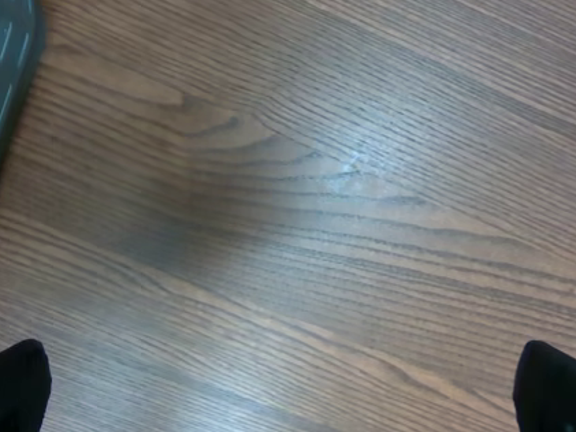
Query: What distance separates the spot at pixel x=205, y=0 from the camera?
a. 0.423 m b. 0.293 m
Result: b
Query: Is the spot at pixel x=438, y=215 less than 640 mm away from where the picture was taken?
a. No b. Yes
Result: b
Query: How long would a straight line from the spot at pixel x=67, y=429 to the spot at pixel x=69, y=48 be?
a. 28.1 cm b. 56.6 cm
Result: a
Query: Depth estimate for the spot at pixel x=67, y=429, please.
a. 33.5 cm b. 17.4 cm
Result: a
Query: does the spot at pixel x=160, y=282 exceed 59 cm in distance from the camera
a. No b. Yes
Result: a
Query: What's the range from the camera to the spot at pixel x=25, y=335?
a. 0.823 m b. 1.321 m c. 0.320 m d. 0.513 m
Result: c
